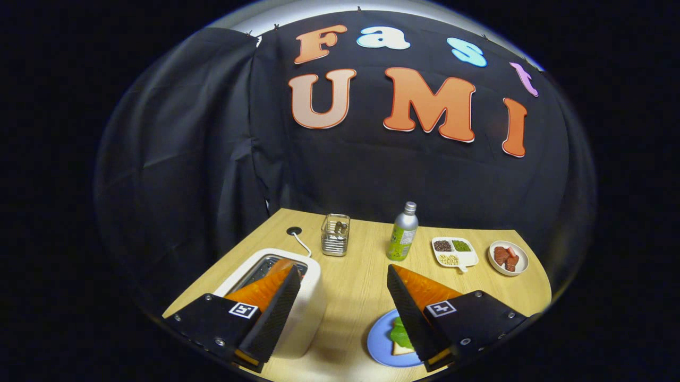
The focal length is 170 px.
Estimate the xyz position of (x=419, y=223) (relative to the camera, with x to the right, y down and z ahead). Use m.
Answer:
(0.334, 0.126, 0.713)

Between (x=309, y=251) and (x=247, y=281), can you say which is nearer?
(x=247, y=281)

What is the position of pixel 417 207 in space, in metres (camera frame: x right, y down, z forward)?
(0.307, 0.043, 0.689)

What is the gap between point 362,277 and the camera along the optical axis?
39.9 centimetres

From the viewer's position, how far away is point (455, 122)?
49.0 cm

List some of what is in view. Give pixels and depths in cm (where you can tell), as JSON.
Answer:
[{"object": "leafy greens", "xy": [399, 334]}, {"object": "white cable", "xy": [302, 243]}, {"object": "clear glass container", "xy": [335, 234]}, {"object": "white toaster", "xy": [313, 281], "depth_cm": 20.7}, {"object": "blue plate", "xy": [380, 345]}]

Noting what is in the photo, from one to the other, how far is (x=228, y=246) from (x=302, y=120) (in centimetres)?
77.4

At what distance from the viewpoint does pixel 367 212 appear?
30.78 inches

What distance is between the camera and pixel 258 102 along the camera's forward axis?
0.658 metres

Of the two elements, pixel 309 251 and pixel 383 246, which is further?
pixel 383 246

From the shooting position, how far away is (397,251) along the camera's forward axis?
43.4cm

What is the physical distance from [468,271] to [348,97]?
0.814m

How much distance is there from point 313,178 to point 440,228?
0.613 metres

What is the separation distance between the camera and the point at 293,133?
2.426 feet

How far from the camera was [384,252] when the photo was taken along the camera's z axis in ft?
1.622

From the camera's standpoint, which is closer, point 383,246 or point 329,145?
point 383,246

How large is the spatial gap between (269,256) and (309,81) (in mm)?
772

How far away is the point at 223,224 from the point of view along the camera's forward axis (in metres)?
0.669
